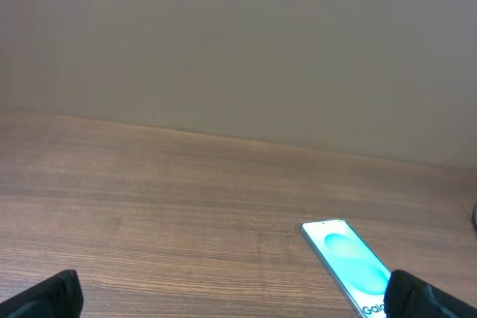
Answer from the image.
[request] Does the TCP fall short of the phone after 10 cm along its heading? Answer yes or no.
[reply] Yes
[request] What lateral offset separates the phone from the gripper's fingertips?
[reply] 13.5 cm to the right
